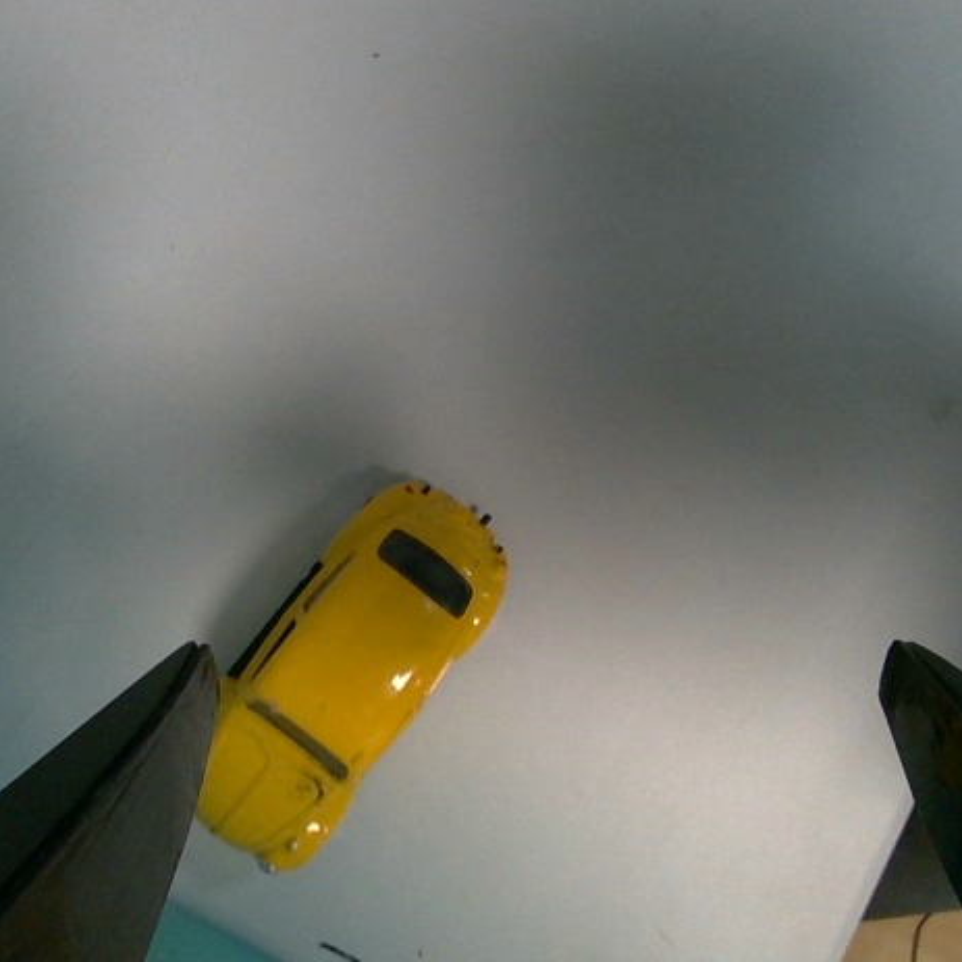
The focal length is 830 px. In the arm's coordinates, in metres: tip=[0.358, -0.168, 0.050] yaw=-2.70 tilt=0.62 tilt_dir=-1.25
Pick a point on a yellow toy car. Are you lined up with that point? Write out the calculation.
Yellow toy car: pixel (350, 674)
Spot straight below the gripper: (460, 601)
Gap right in the image ≈ -0.026 m
Gap up in the image ≈ -0.017 m
Image right, in the arm's axes = (cos(yaw), sin(yaw)) = (cos(-2.70), sin(-2.70)) = (-0.904, -0.427)
Image up, in the arm's axes = (-sin(yaw), cos(yaw)) = (0.427, -0.904)
Move = gap right × image right + gap up × image up = -0.026 × (-0.904, -0.427) + (-0.017) × (0.427, -0.904) = (0.016, 0.026) m
Goal = tip + move = (0.358, -0.168) + (0.016, 0.026) = (0.374, -0.142) m
Length of the move = √(0.016² + 0.026²) = 0.031 m
Lined up (within 0.02 m)? 0.031 ≥ 0.02, so no
